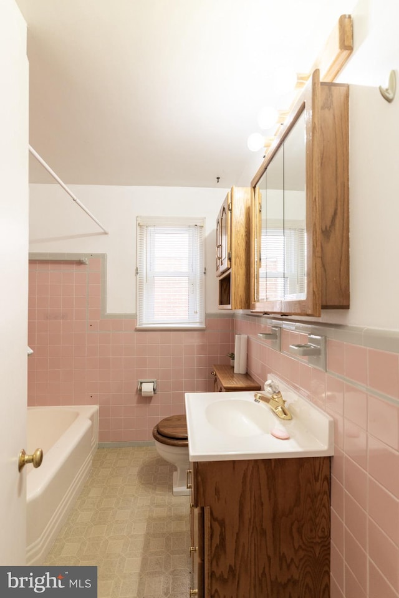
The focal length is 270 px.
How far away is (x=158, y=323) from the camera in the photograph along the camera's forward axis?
259 cm

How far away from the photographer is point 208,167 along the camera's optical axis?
2.23m

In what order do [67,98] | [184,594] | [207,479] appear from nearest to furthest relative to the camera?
1. [207,479]
2. [184,594]
3. [67,98]

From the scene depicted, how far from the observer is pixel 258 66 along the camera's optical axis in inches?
48.7

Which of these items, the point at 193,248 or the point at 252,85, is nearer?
the point at 252,85

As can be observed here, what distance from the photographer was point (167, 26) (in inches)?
42.3

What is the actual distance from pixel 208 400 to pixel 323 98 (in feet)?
4.32

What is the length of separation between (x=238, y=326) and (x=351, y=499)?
1657 mm

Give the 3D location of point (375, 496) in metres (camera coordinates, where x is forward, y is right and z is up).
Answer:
(0.69, 0.45, -0.51)

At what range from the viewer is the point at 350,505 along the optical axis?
80 cm

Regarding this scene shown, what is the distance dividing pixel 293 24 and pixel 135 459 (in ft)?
9.46

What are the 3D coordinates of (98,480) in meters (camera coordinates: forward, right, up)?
(2.02, -0.76, -1.37)

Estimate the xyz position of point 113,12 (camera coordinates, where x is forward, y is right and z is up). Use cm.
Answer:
(103, -33, 110)

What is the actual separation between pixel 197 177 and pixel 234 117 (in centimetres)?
82

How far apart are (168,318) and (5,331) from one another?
1949 millimetres

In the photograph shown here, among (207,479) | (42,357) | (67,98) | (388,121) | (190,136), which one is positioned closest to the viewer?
(388,121)

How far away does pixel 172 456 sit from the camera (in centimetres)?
183

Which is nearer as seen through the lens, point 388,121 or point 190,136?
point 388,121

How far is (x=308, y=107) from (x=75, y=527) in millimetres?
2329

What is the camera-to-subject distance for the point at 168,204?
2584 mm

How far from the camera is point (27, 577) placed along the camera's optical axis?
0.71 meters

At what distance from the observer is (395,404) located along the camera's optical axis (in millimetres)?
624

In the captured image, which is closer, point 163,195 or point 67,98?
point 67,98
